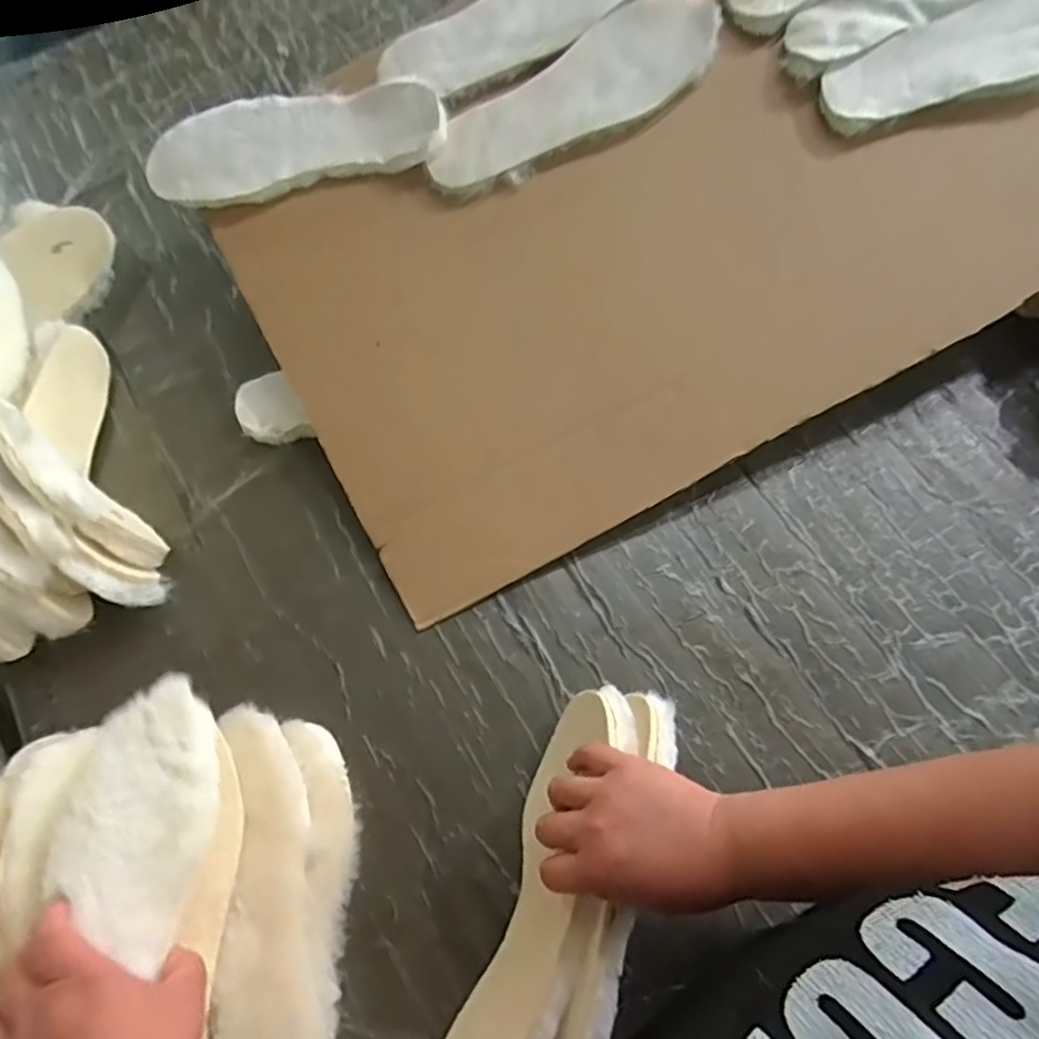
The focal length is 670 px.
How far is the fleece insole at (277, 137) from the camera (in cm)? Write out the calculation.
Edges: (144, 168), (446, 128)
Physical size ≈ 27.4 cm
Size in pixels = √((446 − 144)² + (168 − 128)²) = 305 px
Depth = focal length × physical size ÷ size in pixels = 670 × 27.4 ÷ 305 = 60.2 cm
